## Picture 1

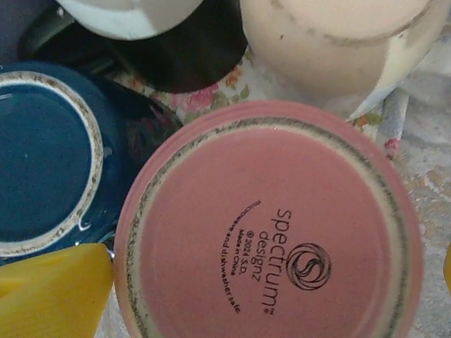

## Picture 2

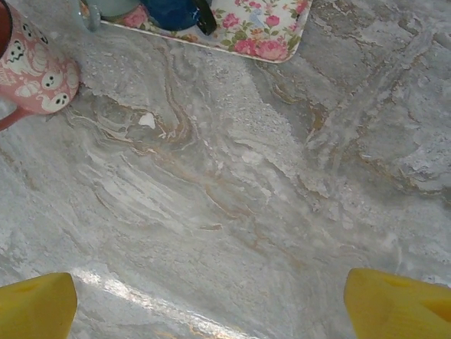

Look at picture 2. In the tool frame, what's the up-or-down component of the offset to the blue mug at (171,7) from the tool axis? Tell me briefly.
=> Around 9.6 cm up, I think.
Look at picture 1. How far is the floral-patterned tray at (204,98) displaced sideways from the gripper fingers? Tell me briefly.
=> Close to 4.5 cm left.
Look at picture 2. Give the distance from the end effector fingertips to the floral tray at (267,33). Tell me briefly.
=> Estimated at 33.5 cm.
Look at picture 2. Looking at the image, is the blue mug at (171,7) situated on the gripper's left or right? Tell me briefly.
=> The answer is left.
